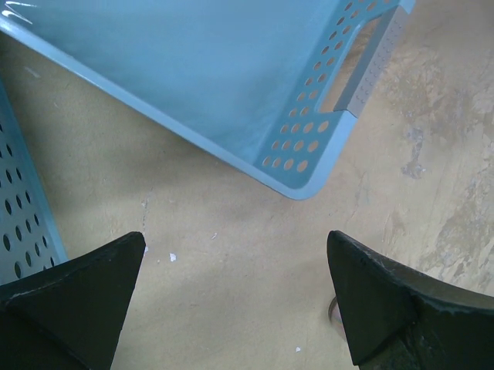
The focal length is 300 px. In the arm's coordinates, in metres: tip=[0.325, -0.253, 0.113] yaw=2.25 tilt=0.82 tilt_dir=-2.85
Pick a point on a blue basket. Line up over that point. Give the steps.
Blue basket: pixel (234, 75)
Spot straight below the gripper: (191, 208)
Error right in the image ≈ 0.034 m
Error up in the image ≈ 0.105 m
Image right, in the arm's axes = (cos(yaw), sin(yaw)) = (cos(2.25), sin(2.25)) = (-0.628, 0.778)
Image up, in the arm's axes = (-sin(yaw), cos(yaw)) = (-0.778, -0.628)
Move = error right × image right + error up × image up = 0.034 × (-0.628, 0.778) + 0.105 × (-0.778, -0.628) = (-0.103, -0.039) m
Goal = tip + move = (0.325, -0.253) + (-0.103, -0.039) = (0.222, -0.292) m
Length of the move = √((-0.103)² + (-0.039)²) = 0.110 m
Lined up before the move (within 0.02 m)? 0.110 ≥ 0.02, so no
